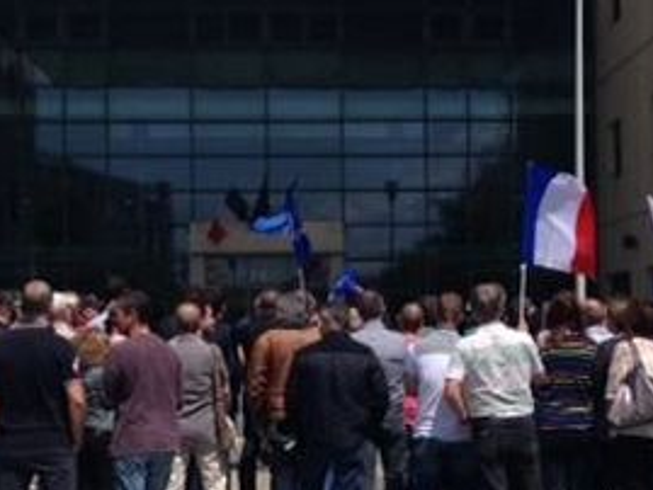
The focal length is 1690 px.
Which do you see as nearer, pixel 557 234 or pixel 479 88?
pixel 557 234

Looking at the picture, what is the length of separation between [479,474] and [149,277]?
89.1 feet

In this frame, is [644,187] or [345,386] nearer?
[345,386]

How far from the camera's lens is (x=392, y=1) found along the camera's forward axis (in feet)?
124

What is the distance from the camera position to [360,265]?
1488 inches

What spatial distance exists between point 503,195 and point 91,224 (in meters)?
9.24

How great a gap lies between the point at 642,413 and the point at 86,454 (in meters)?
4.07

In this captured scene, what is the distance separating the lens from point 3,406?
995 cm

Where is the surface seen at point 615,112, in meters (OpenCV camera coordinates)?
(6.07, -2.78, 35.52)

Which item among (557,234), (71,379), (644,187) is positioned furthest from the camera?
(644,187)

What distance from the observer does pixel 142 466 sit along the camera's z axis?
10.1 meters

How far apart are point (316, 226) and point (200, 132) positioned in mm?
3354

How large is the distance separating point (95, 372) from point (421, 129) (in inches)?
1041

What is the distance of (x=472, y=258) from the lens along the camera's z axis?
1489 inches

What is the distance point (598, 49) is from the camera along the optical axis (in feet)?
123

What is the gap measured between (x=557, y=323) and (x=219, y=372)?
227 centimetres

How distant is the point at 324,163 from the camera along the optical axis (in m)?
37.9

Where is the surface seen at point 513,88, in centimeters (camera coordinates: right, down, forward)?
(421, -353, 3803)

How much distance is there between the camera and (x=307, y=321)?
12.7 metres

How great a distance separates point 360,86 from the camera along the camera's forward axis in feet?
124

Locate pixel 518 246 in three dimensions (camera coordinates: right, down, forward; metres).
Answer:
(4.31, 0.03, 38.01)

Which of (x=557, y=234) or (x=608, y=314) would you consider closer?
(x=608, y=314)

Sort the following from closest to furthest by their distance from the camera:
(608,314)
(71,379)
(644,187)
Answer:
(71,379) < (608,314) < (644,187)
